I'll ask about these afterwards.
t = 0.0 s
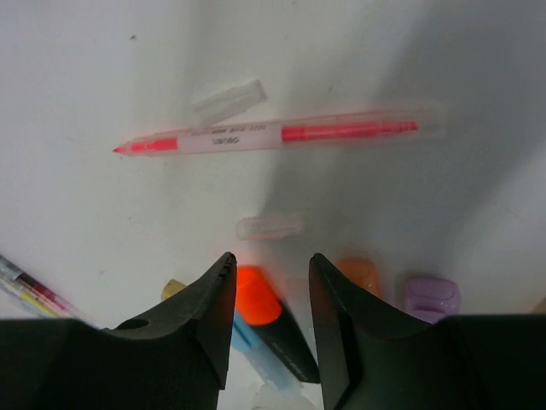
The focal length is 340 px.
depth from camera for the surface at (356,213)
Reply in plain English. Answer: Roughly 13.9 cm.
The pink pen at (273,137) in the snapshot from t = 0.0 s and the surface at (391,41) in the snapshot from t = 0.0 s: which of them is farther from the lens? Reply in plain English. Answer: The pink pen at (273,137) in the snapshot from t = 0.0 s is more distant.
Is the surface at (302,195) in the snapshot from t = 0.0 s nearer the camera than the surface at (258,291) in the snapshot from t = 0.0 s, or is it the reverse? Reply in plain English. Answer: That's the surface at (302,195) in the snapshot from t = 0.0 s.
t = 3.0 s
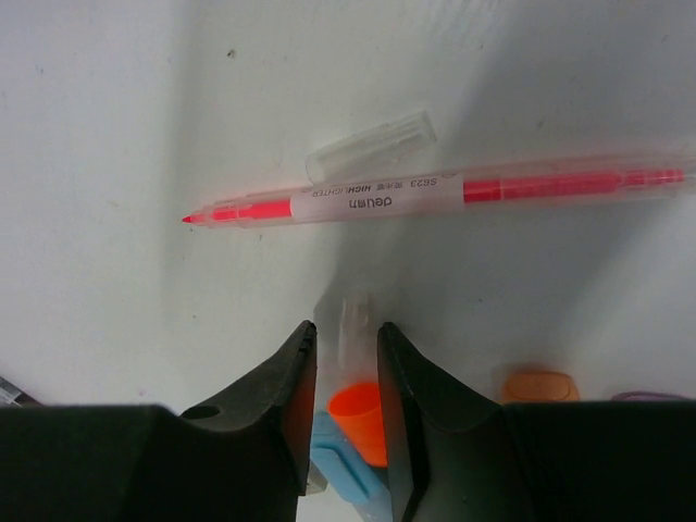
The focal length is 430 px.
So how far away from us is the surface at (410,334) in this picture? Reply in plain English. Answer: Somewhere near 14.5 cm.
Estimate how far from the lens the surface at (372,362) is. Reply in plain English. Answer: Its depth is about 15.9 cm.
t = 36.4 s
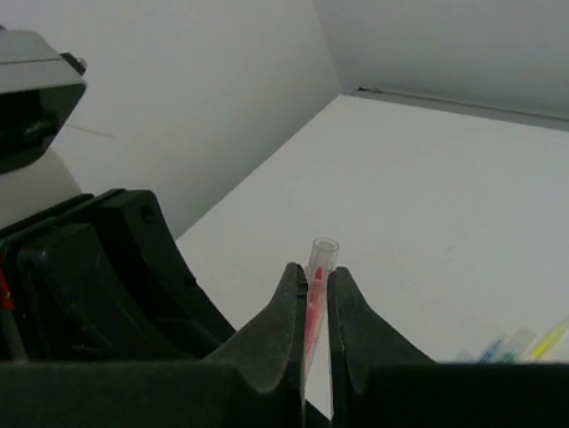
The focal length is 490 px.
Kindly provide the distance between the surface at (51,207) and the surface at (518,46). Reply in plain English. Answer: 62.5 cm or so.
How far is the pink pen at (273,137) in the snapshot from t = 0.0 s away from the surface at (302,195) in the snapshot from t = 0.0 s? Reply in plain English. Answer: Roughly 3.0 cm in a straight line.
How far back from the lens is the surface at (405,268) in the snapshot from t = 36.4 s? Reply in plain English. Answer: I'd estimate 49.6 cm.
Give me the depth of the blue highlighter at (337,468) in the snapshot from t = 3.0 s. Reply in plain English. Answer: I'd estimate 18.1 cm.
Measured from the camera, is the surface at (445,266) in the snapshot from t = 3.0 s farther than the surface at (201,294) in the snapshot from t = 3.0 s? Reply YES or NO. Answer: NO
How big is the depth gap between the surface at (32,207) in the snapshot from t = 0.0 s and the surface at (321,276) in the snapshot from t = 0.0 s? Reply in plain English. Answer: The gap is 12.7 cm.
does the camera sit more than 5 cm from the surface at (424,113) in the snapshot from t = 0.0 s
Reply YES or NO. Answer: YES
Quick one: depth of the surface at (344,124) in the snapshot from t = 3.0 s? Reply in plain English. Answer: I'd say 11.0 cm.
